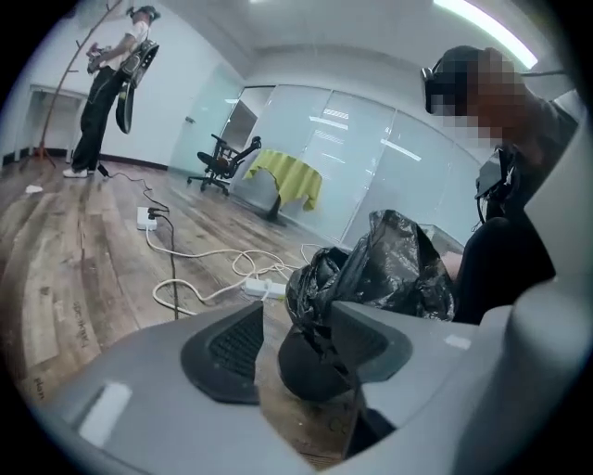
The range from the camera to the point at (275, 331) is 1.2 feet.
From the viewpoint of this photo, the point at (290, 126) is 6.8 feet away.
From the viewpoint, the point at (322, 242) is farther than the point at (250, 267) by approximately 3.9 feet.
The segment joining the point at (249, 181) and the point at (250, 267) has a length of 7.2 feet.
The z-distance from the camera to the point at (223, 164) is 6.0 feet.
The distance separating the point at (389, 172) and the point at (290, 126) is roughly 5.9 feet.
